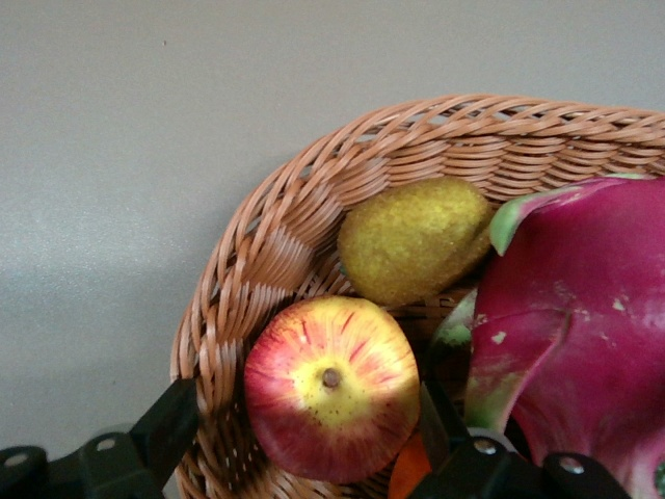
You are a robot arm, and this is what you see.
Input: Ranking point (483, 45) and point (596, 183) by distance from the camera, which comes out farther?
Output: point (483, 45)
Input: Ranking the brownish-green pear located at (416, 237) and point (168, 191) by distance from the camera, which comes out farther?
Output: point (168, 191)
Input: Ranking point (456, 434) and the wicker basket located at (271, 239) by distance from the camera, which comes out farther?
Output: the wicker basket located at (271, 239)
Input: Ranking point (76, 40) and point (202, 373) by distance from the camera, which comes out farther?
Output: point (76, 40)
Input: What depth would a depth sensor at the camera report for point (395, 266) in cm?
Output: roughly 15.9 cm
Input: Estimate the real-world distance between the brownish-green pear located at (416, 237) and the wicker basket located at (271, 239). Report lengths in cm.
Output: roughly 5.6 cm
